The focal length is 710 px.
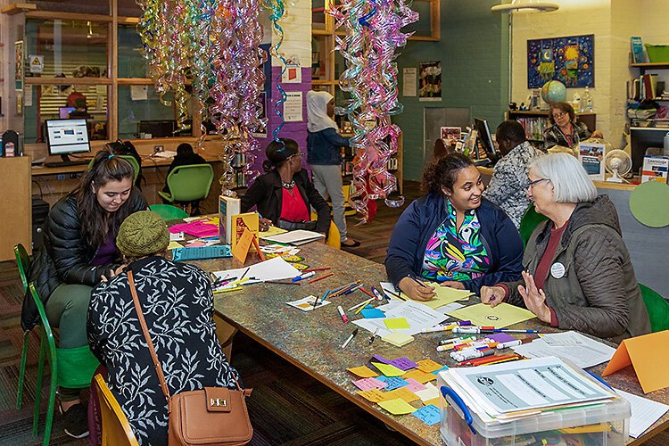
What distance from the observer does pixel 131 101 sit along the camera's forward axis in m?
8.86

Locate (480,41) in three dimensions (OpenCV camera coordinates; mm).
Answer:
(2107, -2622, 10273)

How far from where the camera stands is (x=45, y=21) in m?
8.41

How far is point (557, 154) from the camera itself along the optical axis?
296 centimetres

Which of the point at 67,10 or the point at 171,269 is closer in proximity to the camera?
the point at 171,269

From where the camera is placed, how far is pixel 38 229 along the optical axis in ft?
21.9

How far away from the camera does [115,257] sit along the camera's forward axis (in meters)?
3.63

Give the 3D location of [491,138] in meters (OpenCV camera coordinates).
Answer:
(1.64, -0.88, 7.46)

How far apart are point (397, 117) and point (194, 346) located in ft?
32.2

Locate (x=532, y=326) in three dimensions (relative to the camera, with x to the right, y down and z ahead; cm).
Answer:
(72, 38, 257)

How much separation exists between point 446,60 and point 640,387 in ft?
30.5

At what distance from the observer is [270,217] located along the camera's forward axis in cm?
489

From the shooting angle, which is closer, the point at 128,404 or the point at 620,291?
the point at 128,404

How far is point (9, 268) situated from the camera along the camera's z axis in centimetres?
647

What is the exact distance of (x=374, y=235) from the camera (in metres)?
7.96

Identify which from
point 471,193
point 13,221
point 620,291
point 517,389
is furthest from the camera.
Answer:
point 13,221

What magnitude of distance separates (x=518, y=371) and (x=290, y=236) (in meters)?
2.46

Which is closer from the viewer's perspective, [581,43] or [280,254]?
[280,254]

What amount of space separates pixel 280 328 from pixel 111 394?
2.27 feet

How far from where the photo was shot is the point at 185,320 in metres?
2.30

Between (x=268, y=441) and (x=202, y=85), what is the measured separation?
2.77 m

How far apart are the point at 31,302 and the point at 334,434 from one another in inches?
60.2

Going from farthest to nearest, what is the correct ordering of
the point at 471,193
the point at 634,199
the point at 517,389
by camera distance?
the point at 634,199
the point at 471,193
the point at 517,389
